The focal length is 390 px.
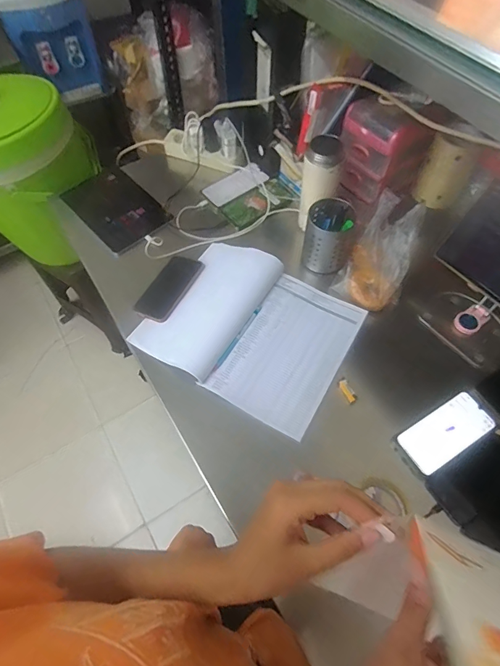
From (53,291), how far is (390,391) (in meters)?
1.48

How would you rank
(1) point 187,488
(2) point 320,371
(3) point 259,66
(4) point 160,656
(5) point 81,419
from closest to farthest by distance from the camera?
1. (4) point 160,656
2. (2) point 320,371
3. (3) point 259,66
4. (1) point 187,488
5. (5) point 81,419

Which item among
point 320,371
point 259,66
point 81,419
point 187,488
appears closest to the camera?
point 320,371

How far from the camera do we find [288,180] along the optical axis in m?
0.96

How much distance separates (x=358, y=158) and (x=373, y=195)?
8.7 centimetres

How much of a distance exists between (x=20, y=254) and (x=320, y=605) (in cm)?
163.2

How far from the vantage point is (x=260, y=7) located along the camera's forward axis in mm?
740

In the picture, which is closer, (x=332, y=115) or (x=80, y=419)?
(x=332, y=115)

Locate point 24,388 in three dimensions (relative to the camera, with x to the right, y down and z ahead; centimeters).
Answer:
(-88.6, 21.7, 153.0)

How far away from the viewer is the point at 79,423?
153.3 centimetres

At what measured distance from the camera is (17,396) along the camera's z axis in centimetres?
152.0

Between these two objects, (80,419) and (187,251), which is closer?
(187,251)

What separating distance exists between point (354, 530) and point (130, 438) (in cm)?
120.0

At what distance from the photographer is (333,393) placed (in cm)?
71.0

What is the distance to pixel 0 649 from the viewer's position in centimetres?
20.8

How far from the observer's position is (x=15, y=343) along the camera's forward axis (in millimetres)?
1566

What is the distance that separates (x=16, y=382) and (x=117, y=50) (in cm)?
128.1

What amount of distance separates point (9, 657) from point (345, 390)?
1.860ft

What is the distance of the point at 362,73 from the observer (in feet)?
2.42

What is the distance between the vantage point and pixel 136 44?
54.27 inches

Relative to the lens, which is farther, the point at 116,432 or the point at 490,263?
the point at 116,432

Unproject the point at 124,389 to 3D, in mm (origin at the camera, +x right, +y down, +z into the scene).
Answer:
(-503, 226, 1560)

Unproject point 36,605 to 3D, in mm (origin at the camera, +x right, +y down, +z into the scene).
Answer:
(-139, 178, 254)
